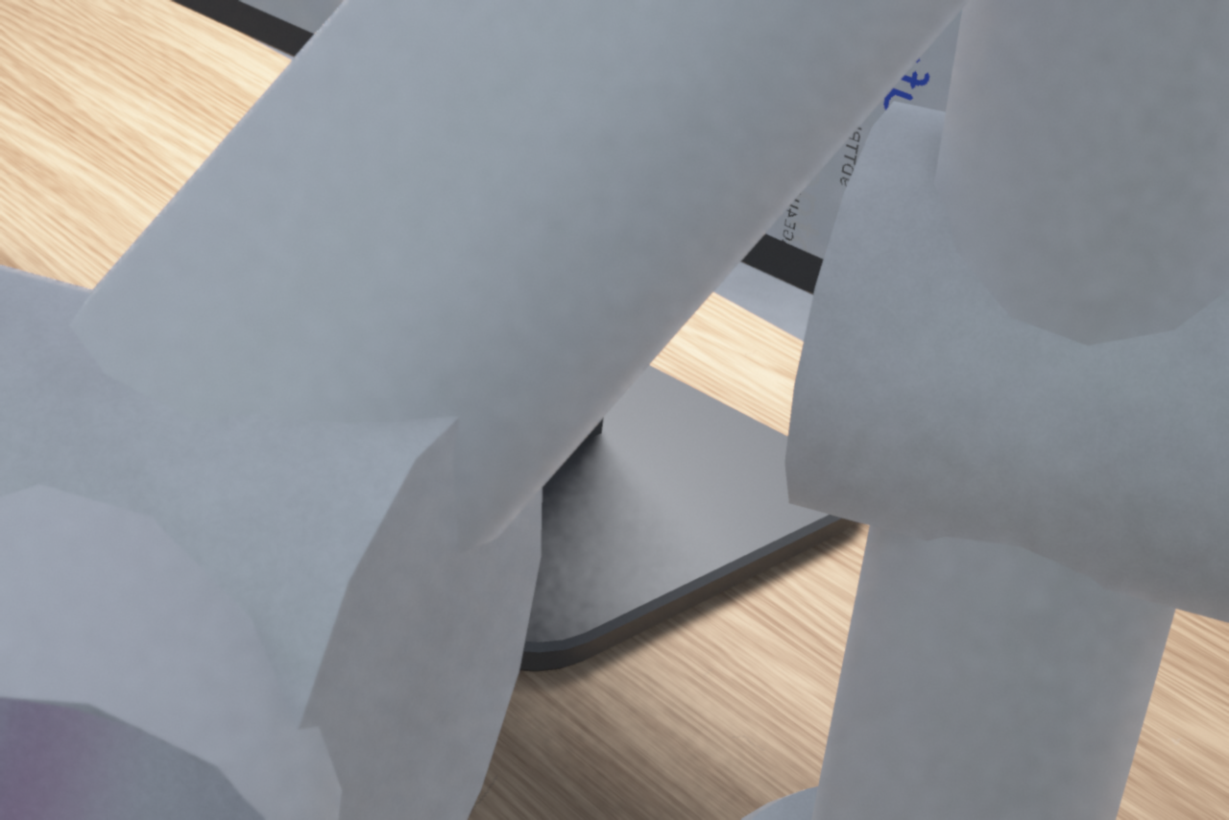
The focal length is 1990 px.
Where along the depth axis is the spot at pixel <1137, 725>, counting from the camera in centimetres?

Roughly 38.7 centimetres.

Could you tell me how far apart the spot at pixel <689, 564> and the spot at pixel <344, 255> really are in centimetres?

That's roughly 37.8 centimetres.

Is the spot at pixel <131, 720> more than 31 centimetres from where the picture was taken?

Nope.

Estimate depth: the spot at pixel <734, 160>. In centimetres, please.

It's about 24.1 centimetres away.

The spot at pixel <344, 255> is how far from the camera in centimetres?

The depth is 23.2 centimetres.

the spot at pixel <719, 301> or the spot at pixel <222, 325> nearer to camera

It's the spot at pixel <222, 325>.

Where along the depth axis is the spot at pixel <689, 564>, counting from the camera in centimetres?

About 60.0 centimetres.

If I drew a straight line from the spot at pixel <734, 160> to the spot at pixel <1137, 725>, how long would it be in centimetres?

Roughly 19.3 centimetres in a straight line.

